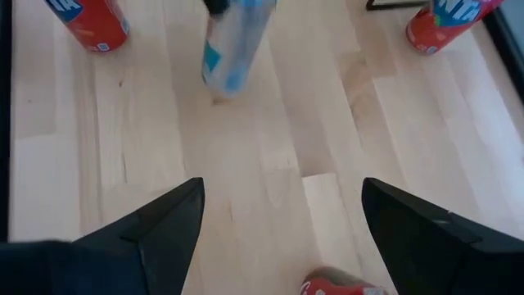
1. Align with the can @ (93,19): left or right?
left
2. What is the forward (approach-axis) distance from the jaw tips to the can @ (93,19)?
about 0.224 m
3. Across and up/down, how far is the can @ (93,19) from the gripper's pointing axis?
left 0.195 m, then up 0.086 m
